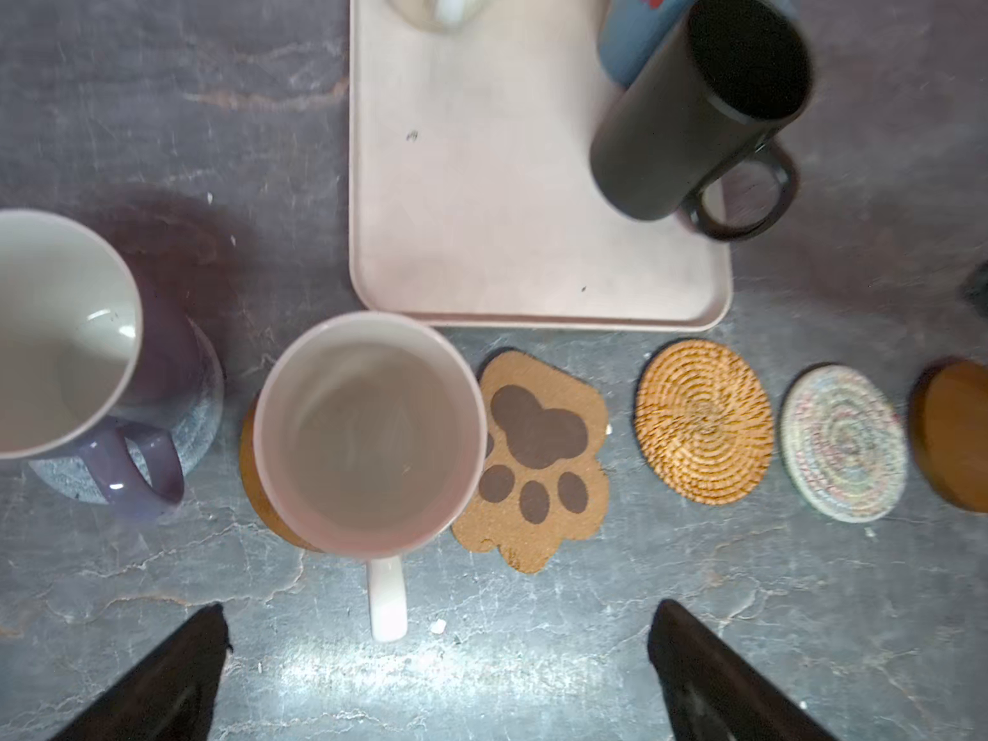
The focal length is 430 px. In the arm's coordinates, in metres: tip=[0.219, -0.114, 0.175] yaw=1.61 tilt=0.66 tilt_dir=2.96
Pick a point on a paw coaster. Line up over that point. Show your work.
Paw coaster: pixel (539, 502)
Spot straight below the gripper: (403, 561)
Offset right in the image ≈ 0.095 m
Offset up in the image ≈ 0.011 m
Image right, in the arm's axes = (cos(yaw), sin(yaw)) = (cos(1.61), sin(1.61)) = (-0.039, 0.999)
Image up, in the arm's axes = (-sin(yaw), cos(yaw)) = (-0.999, -0.039)
Move = offset right × image right + offset up × image up = 0.095 × (-0.039, 0.999) + 0.011 × (-0.999, -0.039) = (-0.015, 0.094) m
New position = tip + move = (0.219, -0.114) + (-0.015, 0.094) = (0.204, -0.020) m
Distance to move = √((-0.015)² + 0.094²) = 0.095 m
Lined up already (within 0.02 m)? 0.095 ≥ 0.02, so no
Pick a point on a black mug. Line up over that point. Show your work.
Black mug: pixel (739, 33)
Spot straight below the gripper: (403, 561)
Offset right in the image ≈ 0.197 m
Offset up in the image ≈ 0.266 m
Image right, in the arm's axes = (cos(yaw), sin(yaw)) = (cos(1.61), sin(1.61)) = (-0.039, 0.999)
Image up, in the arm's axes = (-sin(yaw), cos(yaw)) = (-0.999, -0.039)
Move = offset right × image right + offset up × image up = 0.197 × (-0.039, 0.999) + 0.266 × (-0.999, -0.039) = (-0.273, 0.186) m
New position = tip + move = (0.219, -0.114) + (-0.273, 0.186) = (-0.054, 0.072) m
Distance to move = √((-0.273)² + 0.186²) = 0.330 m
Lined up already (within 0.02 m)? 0.330 ≥ 0.02, so no
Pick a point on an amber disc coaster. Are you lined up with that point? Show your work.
Amber disc coaster: pixel (701, 404)
Spot straight below the gripper: (403, 561)
Offset right in the image ≈ 0.217 m
Offset up in the image ≈ 0.072 m
Image right, in the arm's axes = (cos(yaw), sin(yaw)) = (cos(1.61), sin(1.61)) = (-0.039, 0.999)
Image up, in the arm's axes = (-sin(yaw), cos(yaw)) = (-0.999, -0.039)
Move = offset right × image right + offset up × image up = 0.217 × (-0.039, 0.999) + 0.072 × (-0.999, -0.039) = (-0.080, 0.214) m
New position = tip + move = (0.219, -0.114) + (-0.080, 0.214) = (0.139, 0.100) m
Distance to move = √((-0.080)² + 0.214²) = 0.228 m
Lined up (within 0.02 m)? 0.228 ≥ 0.02, so no
